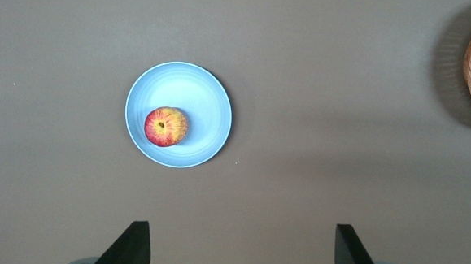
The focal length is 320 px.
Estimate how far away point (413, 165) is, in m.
0.62
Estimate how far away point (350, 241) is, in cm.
13.1
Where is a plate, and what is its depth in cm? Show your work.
Pixel: (183, 86)
Edge pixels: (125, 114), (231, 114)
Apparent size = 231 - 125 = 106 px
True size ≈ 19.8 cm
Distance = focal length * true size / apparent size = 320 * 19.8 / 106 = 59.8 cm
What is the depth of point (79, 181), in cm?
63.0
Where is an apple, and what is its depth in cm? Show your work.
Pixel: (165, 123)
Edge pixels: (144, 126), (187, 126)
Apparent size = 187 - 144 = 43 px
True size ≈ 7.4 cm
Distance = focal length * true size / apparent size = 320 * 7.4 / 43 = 55.1 cm
